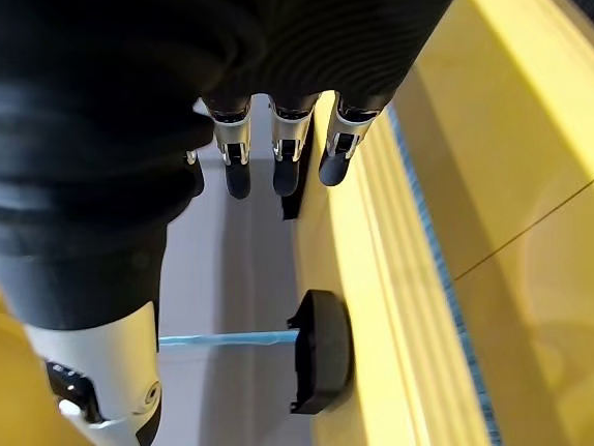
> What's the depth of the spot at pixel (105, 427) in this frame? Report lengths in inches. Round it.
Approx. 3 in.
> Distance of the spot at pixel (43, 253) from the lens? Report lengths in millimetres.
Approx. 51 mm.
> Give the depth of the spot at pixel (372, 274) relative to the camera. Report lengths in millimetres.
Approx. 240 mm.
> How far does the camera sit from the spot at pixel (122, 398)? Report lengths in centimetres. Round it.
Approx. 7 cm.
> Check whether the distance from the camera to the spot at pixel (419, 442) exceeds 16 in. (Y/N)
N.
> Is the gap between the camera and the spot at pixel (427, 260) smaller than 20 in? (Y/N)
Y.
